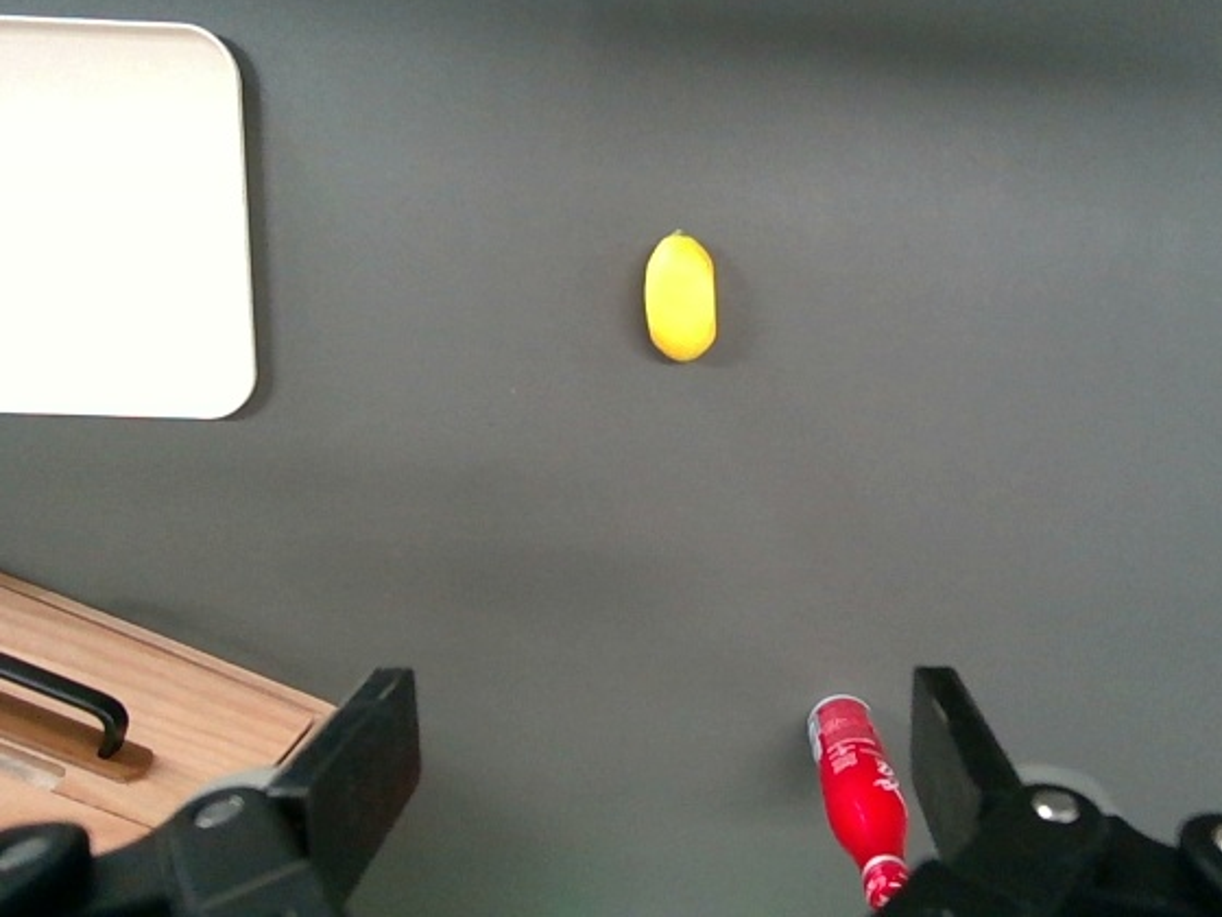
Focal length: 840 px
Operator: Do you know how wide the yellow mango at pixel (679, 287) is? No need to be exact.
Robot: 5 cm
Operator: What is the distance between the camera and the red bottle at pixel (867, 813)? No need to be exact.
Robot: 52 cm
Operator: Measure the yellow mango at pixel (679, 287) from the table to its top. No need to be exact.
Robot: 4 cm
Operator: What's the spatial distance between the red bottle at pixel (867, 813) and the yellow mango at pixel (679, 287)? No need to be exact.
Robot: 35 cm
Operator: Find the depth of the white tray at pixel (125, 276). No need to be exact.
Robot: 58 cm
